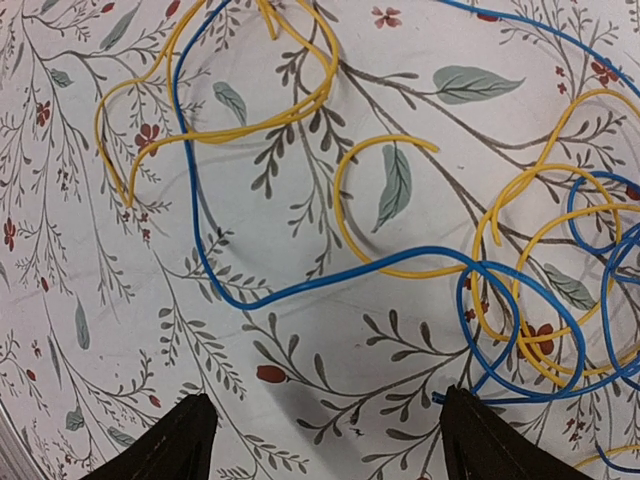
- What's the camera's distance to the spot at pixel (x=420, y=82)?
A) 0.177 metres
B) 0.540 metres
C) 0.102 metres
D) 0.309 metres
- C)
- Camera distance of the spot at pixel (x=155, y=197)?
A) 0.061 metres
B) 0.121 metres
- B)
- Please tell me the depth of the spot at pixel (x=226, y=115) as seen from the camera.
A) 0.320 metres
B) 0.191 metres
C) 0.114 metres
- C)
- Are the camera and the spot at pixel (x=284, y=97) separated by more than 0.045 metres?
A) No
B) Yes
- B)
- quick q: the spot at pixel (x=439, y=374) under 0.054 metres from the cam?
A) No
B) Yes
- A)
- Please tell me the depth of the spot at pixel (x=237, y=322) as seen from the camera.
A) 0.187 metres
B) 0.116 metres
- B)
- Camera-to-spot at pixel (x=128, y=24) range?
A) 0.055 metres
B) 0.082 metres
C) 0.122 metres
D) 0.181 metres
- C)
